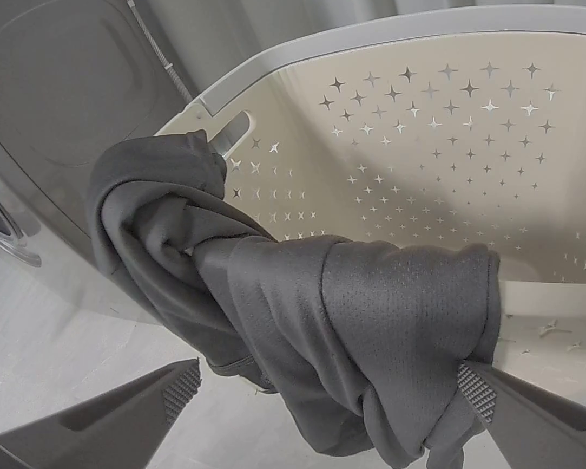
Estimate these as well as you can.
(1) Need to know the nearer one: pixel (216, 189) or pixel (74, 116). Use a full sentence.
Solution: Of pixel (216, 189) and pixel (74, 116), the one in front from the camera's view is pixel (216, 189).
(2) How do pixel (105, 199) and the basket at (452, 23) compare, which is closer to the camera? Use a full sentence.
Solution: Of pixel (105, 199) and the basket at (452, 23), the lower depth value goes to pixel (105, 199).
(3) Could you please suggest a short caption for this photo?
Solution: Dark garment draped over a laundry basket
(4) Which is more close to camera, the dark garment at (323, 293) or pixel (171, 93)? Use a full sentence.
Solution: Between the dark garment at (323, 293) and pixel (171, 93), the one more in the foreground is the dark garment at (323, 293).
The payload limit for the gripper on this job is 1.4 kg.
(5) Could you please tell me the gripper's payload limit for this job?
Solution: 1.4 kg
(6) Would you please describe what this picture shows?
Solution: A dark grey garment hangs over the edge of a cream basket with star-shaped holes, with two gripper jaws in the foreground and a grey appliance to the left.
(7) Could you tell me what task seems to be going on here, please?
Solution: A gripper seems to be handling laundry at a basket.
